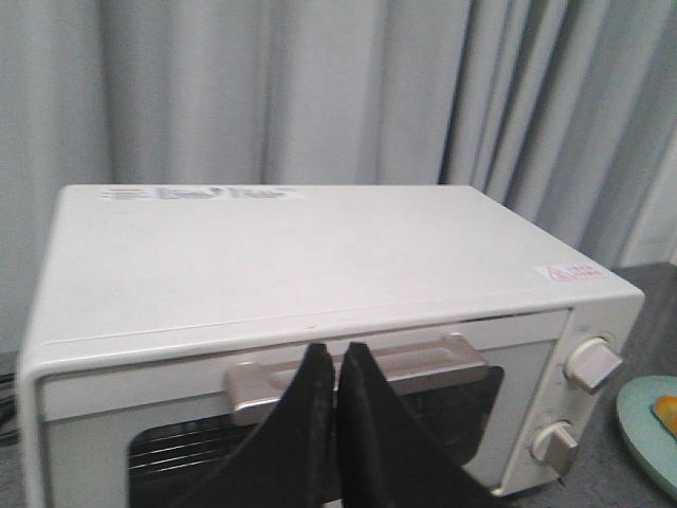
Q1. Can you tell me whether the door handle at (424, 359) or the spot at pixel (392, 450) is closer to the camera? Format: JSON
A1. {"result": "spot at pixel (392, 450)"}

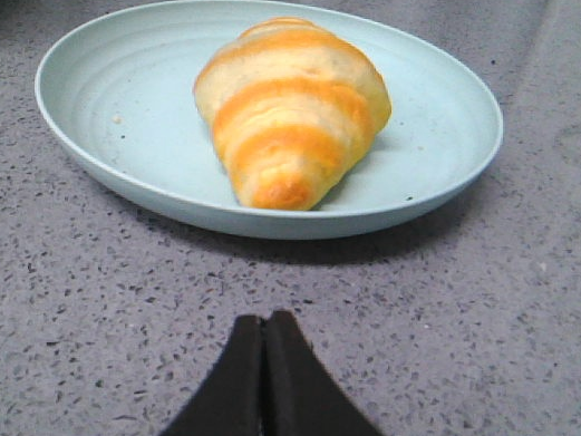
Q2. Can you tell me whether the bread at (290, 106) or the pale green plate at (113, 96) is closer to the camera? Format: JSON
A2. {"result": "bread"}

